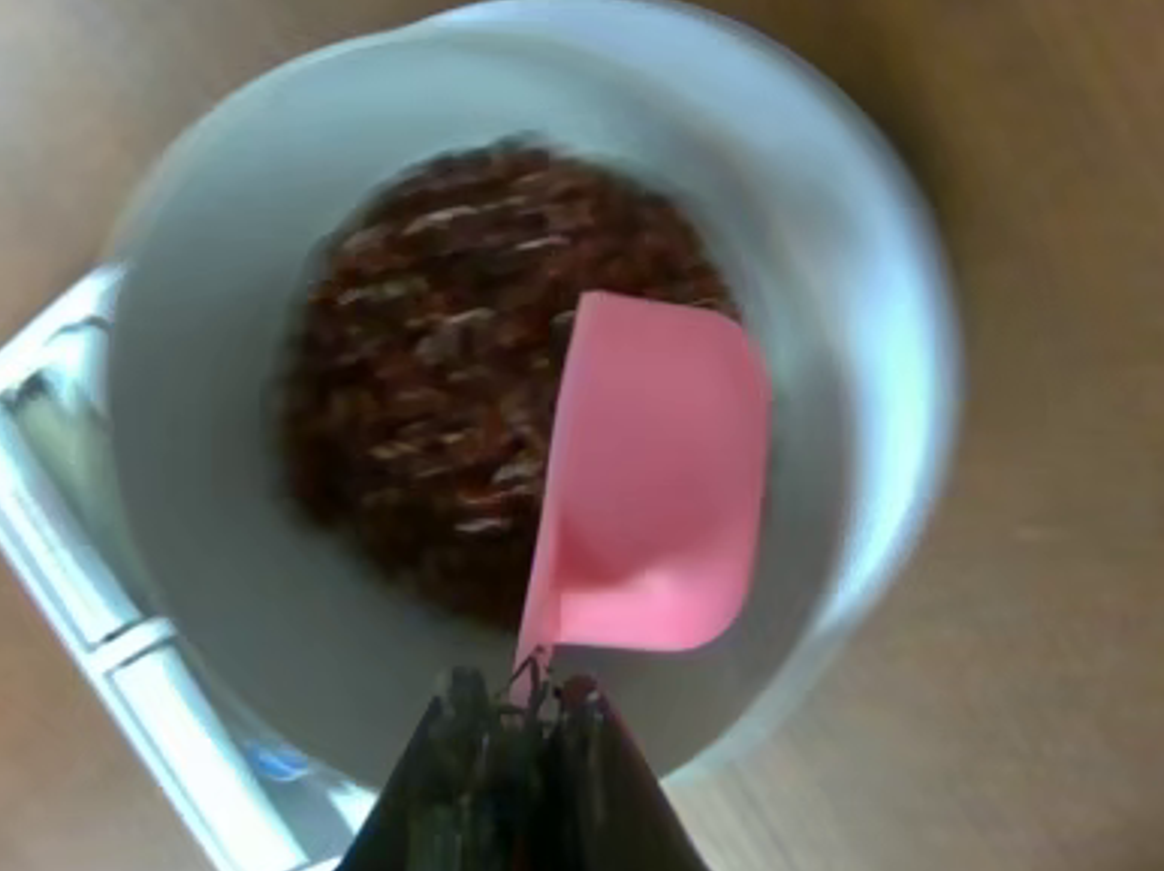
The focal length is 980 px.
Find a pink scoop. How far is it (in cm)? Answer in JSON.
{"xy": [658, 444], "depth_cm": 11.9}
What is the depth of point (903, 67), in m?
0.202
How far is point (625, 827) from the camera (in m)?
0.064
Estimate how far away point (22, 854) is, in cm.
28.3
